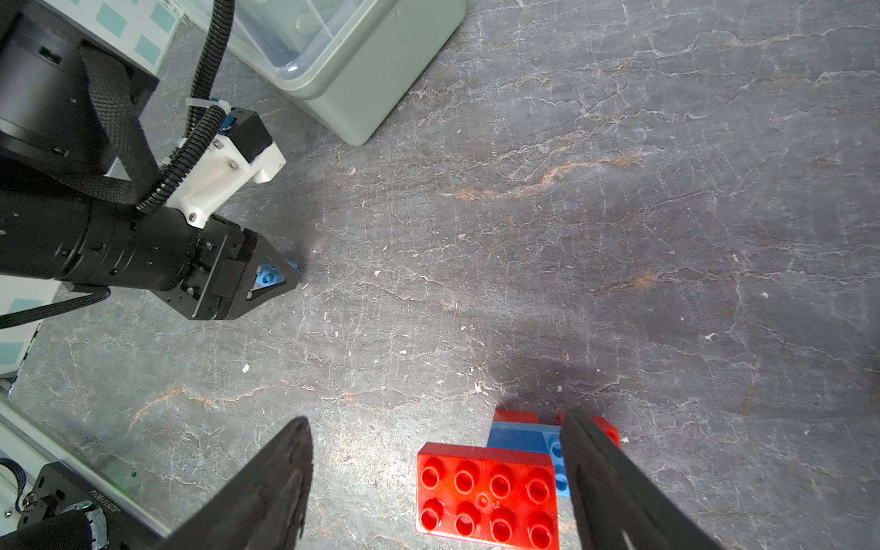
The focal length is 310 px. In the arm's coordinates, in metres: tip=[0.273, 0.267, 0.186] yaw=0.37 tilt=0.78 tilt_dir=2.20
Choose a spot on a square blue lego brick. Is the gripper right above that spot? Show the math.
Square blue lego brick: at (527, 440)
Going straight down, the gripper lands at: (486, 392)
Offset right in the picture ≈ 0.030 m
Offset up in the picture ≈ -0.018 m
Picture right, in the arm's axes = (cos(yaw), sin(yaw)) = (cos(0.37), sin(0.37)) = (0.932, 0.362)
Picture up, in the arm's axes = (-sin(yaw), cos(yaw)) = (-0.362, 0.932)
Move = offset right × picture right + offset up × picture up = 0.030 × (0.932, 0.362) + (-0.018) × (-0.362, 0.932) = (0.034, -0.006) m
New position = tip + move = (0.273, 0.267) + (0.034, -0.006) = (0.307, 0.261) m
Distance to move = √(0.034² + (-0.006)²) = 0.035 m
Lined up (within 0.02 m)? 0.035 ≥ 0.02, so no
